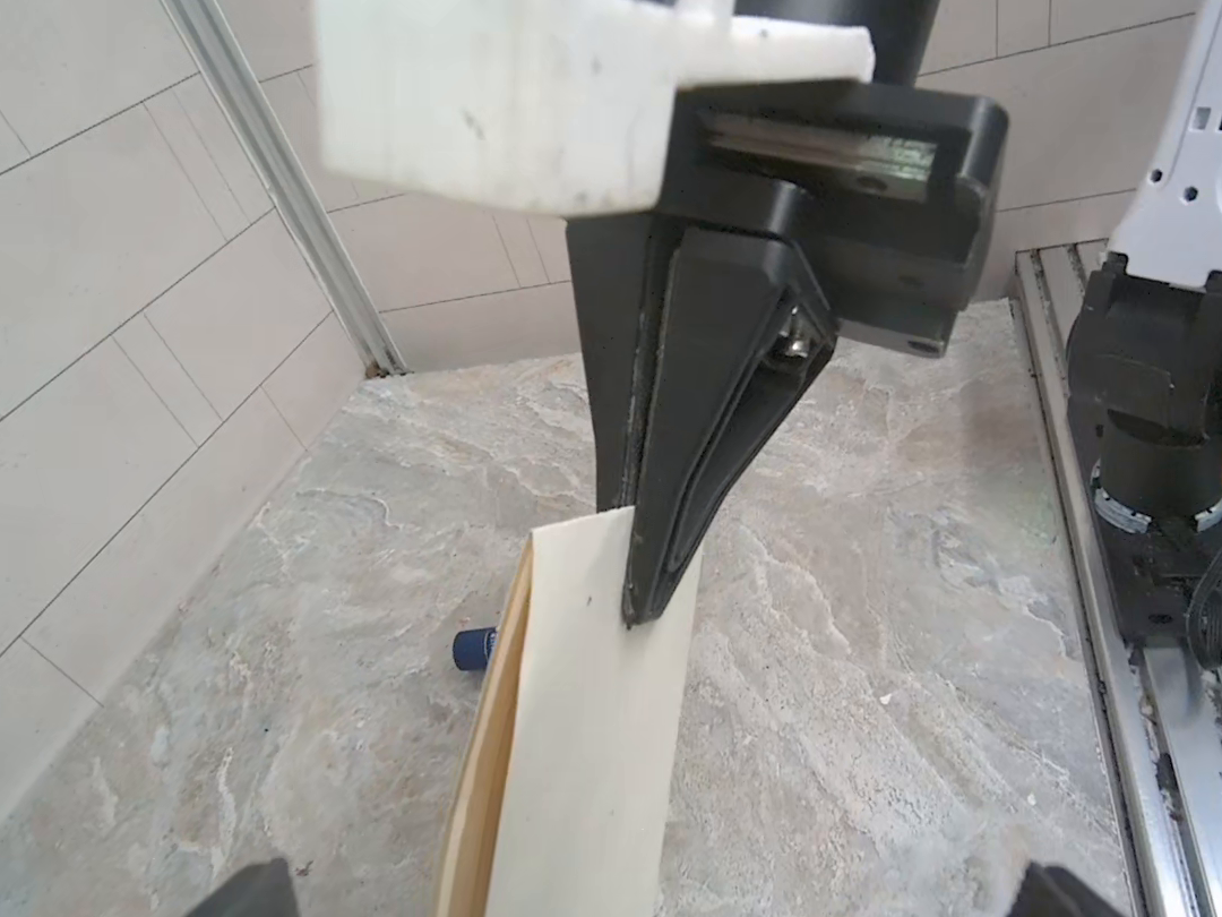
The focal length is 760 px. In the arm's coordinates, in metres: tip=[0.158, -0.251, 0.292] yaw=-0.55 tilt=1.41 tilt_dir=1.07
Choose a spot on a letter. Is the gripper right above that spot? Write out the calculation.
Letter: pixel (588, 802)
Spot straight below the gripper: below the image
Error right in the image ≈ -0.029 m
Error up in the image ≈ 0.050 m
Image right, in the arm's axes = (cos(yaw), sin(yaw)) = (cos(-0.55), sin(-0.55)) = (0.853, -0.523)
Image up, in the arm's axes = (-sin(yaw), cos(yaw)) = (0.523, 0.853)
Move = error right × image right + error up × image up = -0.029 × (0.853, -0.523) + 0.050 × (0.523, 0.853) = (0.001, 0.058) m
Goal = tip + move = (0.158, -0.251) + (0.001, 0.058) = (0.159, -0.193) m
Length of the move = √(0.001² + 0.058²) = 0.058 m
Lined up (within 0.02 m)? 0.058 ≥ 0.02, so no
